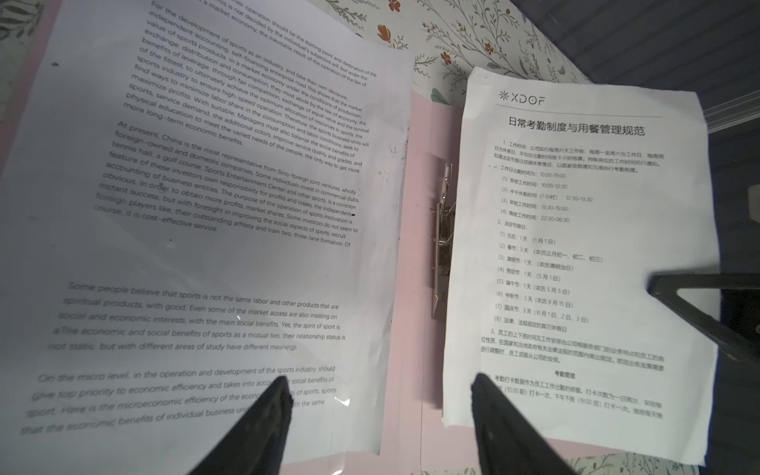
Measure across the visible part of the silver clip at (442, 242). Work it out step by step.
Actual size ≈ 13.7 cm
Edge pixels: (438, 319), (448, 163)
Apparent size = √((448 − 438)² + (319 − 163)²) = 156 px
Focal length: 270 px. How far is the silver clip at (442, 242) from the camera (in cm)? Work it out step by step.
Depth = focal length × actual size / apparent size = 270 × 13.7 / 156 = 23.7 cm
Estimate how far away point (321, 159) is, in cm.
20.3
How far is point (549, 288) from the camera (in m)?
0.223
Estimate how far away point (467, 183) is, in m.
0.235
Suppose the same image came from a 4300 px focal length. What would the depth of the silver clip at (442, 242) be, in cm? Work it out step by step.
Depth = focal length × actual size / apparent size = 4300 × 13.7 / 156 = 377.6 cm
